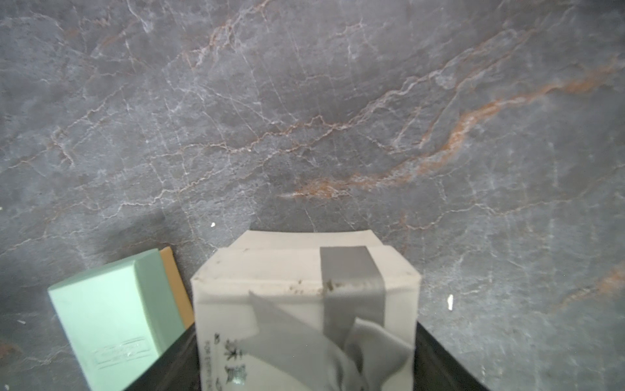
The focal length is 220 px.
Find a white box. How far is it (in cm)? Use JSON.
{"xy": [304, 281], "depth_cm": 6.8}
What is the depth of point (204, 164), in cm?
12.5
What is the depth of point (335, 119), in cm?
11.8
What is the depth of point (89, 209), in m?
0.133
